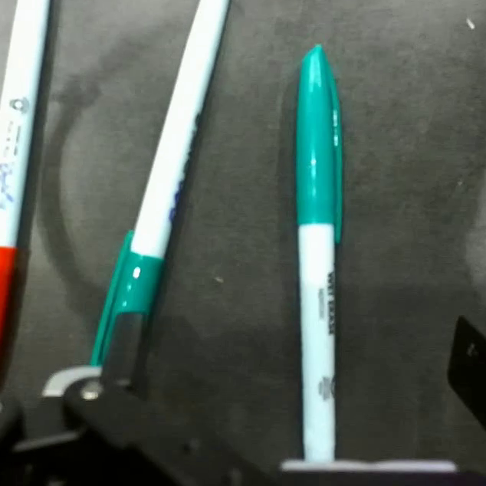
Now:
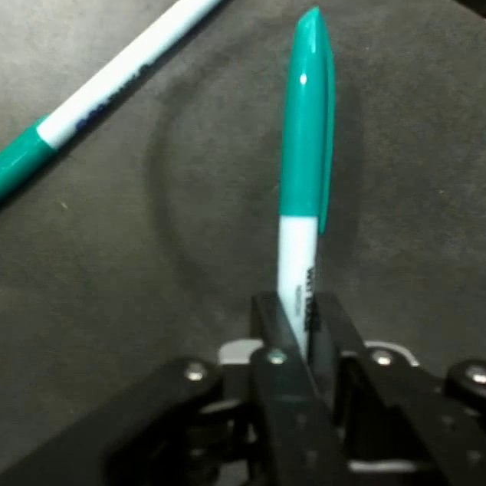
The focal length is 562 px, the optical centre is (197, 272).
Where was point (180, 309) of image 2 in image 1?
[393, 361]
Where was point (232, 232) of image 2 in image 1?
[428, 250]
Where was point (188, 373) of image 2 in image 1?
on the gripper
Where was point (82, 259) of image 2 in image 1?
[258, 338]
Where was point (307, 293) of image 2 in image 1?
moved
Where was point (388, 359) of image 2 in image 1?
on the gripper
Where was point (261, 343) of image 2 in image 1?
on the gripper
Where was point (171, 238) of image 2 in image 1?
[358, 279]
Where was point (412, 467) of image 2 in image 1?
on the gripper
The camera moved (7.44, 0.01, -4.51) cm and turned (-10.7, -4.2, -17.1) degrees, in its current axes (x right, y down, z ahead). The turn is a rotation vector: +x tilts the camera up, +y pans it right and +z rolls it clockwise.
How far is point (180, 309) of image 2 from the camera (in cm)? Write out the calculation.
In image 1: (393, 361)
Lens distortion: small
Corrected for the turn = (393, 361) rotated by (10.7, 4.2, 17.1) degrees = (415, 318)
Disparity in x = 415 - 180 = 235 px
Pixels from centre = 415 - 197 = 218 px
Depth = (focal length * move right - pixels from centre * move ahead) / disparity = (562 * 7.44 - 218 * (-4.51)) / 235 = (4181.28 - (-983.18)) / 235 = 5164.46 / 235 = 22.0 cm
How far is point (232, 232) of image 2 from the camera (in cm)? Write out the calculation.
In image 1: (428, 250)
Lens distortion: small
Corrected for the turn = (428, 250) rotated by (10.7, 4.2, 17.1) degrees = (493, 221)
Disparity in x = 493 - 232 = 261 px
Pixels from centre = 493 - 197 = 296 px
Depth = (focal length * move right - pixels from centre * move ahead) / disparity = (562 * 7.44 - 296 * (-4.51)) / 261 = (4181.28 - (-1334.96)) / 261 = 5516.24 / 261 = 21.1 cm
